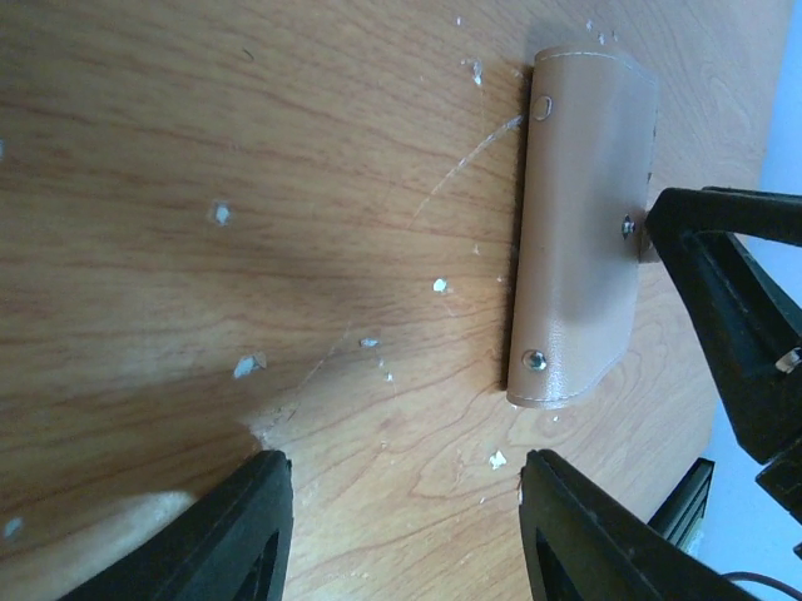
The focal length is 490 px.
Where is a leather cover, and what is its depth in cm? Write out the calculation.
Position in the image: (594, 99)
Endpoints: (569, 399), (598, 45)
Size in pixels = sqrt((598 - 569)**2 + (399 - 45)**2) = 355 px
Actual size ~ 10.3 cm
Distance = focal length * actual size / size in pixels = 490 * 10.3 / 355 = 14.2 cm
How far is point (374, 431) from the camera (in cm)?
11.7
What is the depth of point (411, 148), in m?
0.112
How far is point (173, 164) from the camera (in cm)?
7.3
